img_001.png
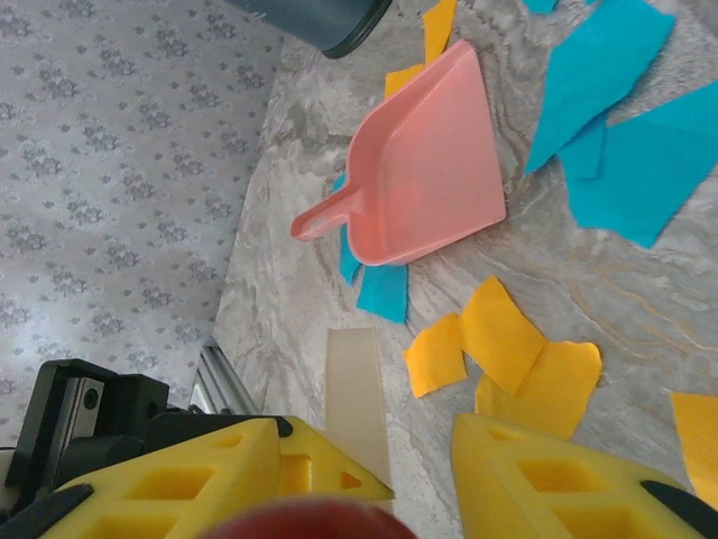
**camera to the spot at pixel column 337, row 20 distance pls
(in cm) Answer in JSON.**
{"answer_cm": 45.1}

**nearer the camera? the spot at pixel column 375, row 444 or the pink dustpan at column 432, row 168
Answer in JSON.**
{"answer": "spot at pixel column 375, row 444"}

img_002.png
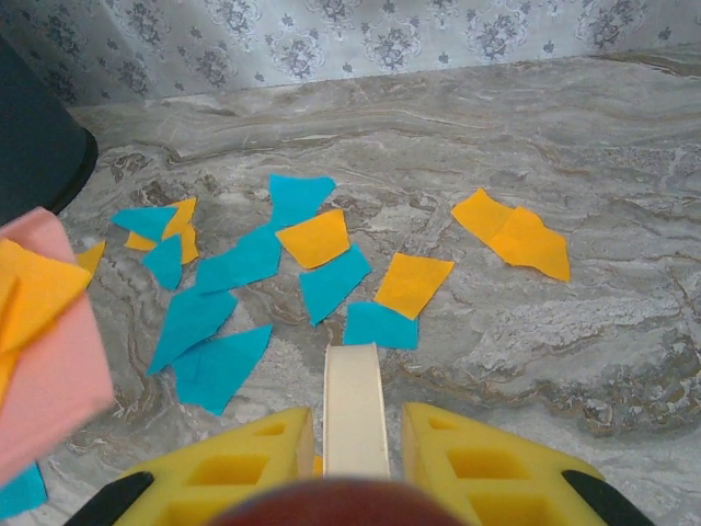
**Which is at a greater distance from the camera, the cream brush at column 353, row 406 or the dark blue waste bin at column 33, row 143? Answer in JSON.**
{"answer": "dark blue waste bin"}

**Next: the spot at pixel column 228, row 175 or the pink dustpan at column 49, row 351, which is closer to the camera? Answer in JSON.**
{"answer": "pink dustpan at column 49, row 351"}

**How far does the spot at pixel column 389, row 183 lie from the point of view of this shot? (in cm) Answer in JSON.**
{"answer_cm": 42.0}

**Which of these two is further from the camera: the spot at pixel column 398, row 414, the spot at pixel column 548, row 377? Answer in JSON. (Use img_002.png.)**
{"answer": "spot at pixel column 548, row 377"}

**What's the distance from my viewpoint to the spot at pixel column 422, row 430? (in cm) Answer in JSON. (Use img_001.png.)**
{"answer_cm": 28.7}

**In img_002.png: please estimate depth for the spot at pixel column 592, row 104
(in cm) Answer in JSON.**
{"answer_cm": 43.3}

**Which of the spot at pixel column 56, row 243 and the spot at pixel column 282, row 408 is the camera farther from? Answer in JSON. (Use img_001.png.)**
{"answer": "spot at pixel column 56, row 243"}

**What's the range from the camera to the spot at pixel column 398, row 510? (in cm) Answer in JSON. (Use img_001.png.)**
{"answer_cm": 29.1}

